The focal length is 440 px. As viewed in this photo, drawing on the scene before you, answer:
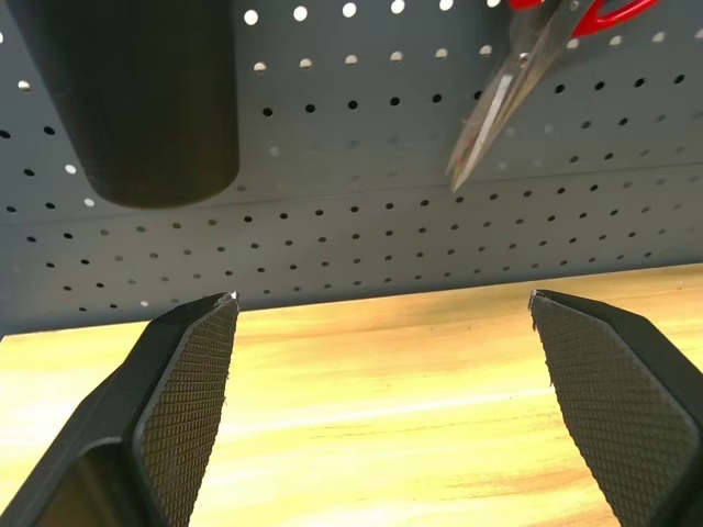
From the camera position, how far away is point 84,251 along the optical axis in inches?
12.81

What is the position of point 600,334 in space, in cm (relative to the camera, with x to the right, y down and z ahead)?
(4.5, 1.3, 7.8)

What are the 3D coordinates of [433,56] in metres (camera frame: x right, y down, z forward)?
(0.044, -0.111, 0.230)

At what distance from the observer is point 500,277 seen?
0.38 metres

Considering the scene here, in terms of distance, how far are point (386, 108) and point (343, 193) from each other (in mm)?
71

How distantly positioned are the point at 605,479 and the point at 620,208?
1.059ft

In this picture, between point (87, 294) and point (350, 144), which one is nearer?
point (350, 144)

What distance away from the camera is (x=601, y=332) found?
0.08m

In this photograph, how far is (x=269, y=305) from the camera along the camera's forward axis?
0.39 meters

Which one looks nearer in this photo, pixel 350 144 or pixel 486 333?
pixel 350 144

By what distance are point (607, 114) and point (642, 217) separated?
11.9 centimetres

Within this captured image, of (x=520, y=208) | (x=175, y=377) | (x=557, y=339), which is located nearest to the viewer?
(x=175, y=377)

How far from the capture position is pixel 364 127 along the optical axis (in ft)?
0.86

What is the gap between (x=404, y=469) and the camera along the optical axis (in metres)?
0.27

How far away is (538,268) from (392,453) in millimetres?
209

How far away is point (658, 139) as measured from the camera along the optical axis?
0.29 meters

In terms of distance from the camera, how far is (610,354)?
0.245ft

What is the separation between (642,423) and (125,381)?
0.262 feet

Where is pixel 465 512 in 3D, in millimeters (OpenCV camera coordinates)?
(68, 147, 254)

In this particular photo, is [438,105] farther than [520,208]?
No

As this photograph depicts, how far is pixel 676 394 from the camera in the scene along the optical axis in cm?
6.1

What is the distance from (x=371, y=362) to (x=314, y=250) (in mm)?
98

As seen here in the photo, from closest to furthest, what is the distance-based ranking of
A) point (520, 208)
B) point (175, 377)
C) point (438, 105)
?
point (175, 377), point (438, 105), point (520, 208)
